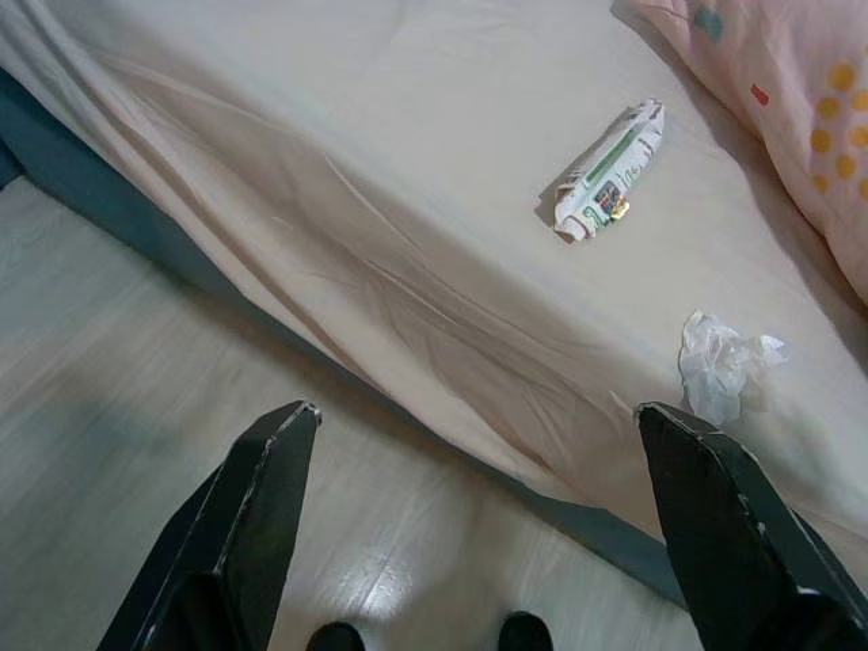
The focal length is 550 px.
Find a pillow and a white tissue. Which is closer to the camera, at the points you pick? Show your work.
Pillow: at (784, 61), depth ≈ 39.4 cm
White tissue: at (722, 362), depth ≈ 35.8 cm
Comparison: 35.8 < 39.4
Closer to the camera: white tissue
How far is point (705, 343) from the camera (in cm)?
36.7
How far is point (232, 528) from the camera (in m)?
0.072
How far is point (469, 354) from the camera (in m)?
0.425
